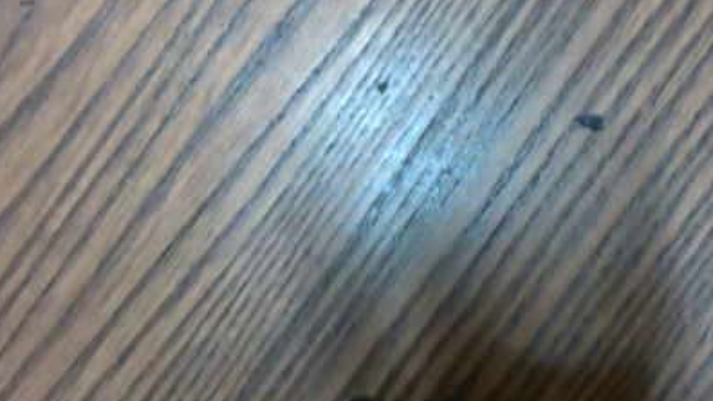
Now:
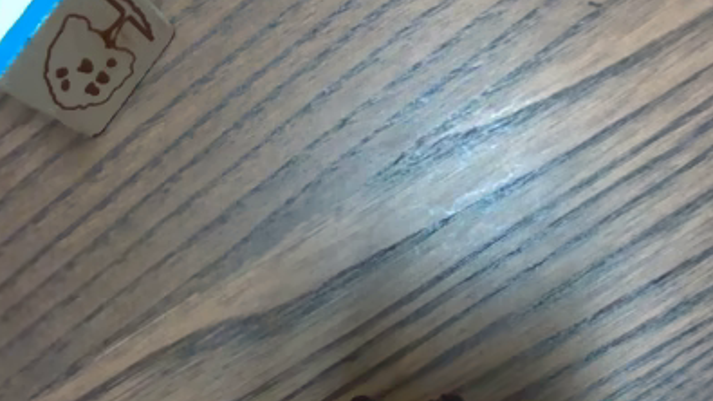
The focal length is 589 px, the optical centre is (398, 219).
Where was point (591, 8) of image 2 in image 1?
[24, 8]
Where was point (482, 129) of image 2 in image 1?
out of view
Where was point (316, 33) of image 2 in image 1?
out of view
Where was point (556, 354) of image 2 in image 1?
[88, 368]
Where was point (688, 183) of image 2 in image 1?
[160, 149]
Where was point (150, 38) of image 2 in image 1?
out of view
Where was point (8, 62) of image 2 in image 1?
out of view
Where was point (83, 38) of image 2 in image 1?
out of view
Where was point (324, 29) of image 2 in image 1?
out of view
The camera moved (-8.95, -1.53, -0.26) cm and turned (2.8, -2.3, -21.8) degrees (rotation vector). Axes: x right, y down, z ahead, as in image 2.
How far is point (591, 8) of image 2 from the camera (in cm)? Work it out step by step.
Same point in image 1: (24, 8)
Lens distortion: small
Corrected for the turn = (24, 8) rotated by (-2.8, 2.3, 21.8) degrees = (158, -70)
Disparity in x = 158 - 591 = -433 px
Pixels from centre = 158 - 398 = -240 px
Depth = (focal length × move right - pixels from centre × move ahead) / disparity = (589 × (-8.95) - (-240) × (-0.26)) / (-433) = (-5271.55 - 62.4) / (-433) = -5333.95 / (-433) = 12.3 cm
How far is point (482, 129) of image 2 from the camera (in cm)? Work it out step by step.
Same point in image 1: out of view, so can't triangulate
Estimated depth ≈ 11.9 cm
